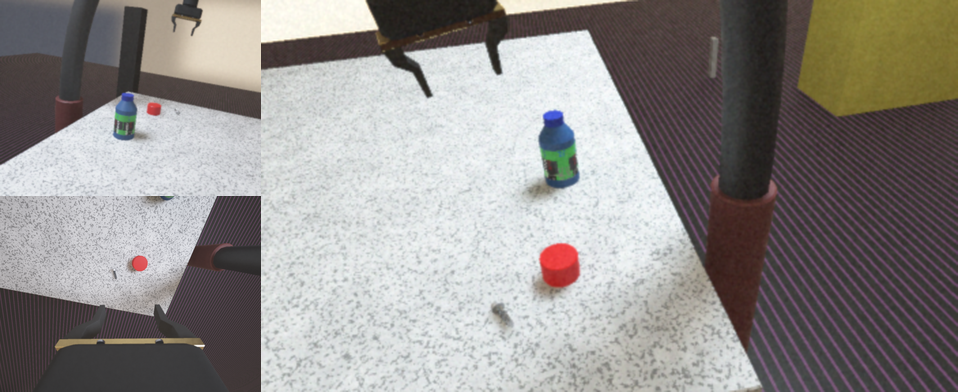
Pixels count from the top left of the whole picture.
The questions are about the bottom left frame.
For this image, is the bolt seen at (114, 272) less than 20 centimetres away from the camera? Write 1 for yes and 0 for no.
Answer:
0
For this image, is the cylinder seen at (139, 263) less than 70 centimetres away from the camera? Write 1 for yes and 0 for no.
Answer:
1
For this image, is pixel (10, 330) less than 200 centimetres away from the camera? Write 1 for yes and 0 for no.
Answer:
1
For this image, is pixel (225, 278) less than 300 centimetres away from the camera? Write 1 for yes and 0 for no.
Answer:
1
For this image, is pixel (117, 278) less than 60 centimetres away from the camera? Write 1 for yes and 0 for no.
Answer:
1
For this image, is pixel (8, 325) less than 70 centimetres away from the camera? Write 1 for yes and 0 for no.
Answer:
0
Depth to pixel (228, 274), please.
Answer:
122.4 centimetres.
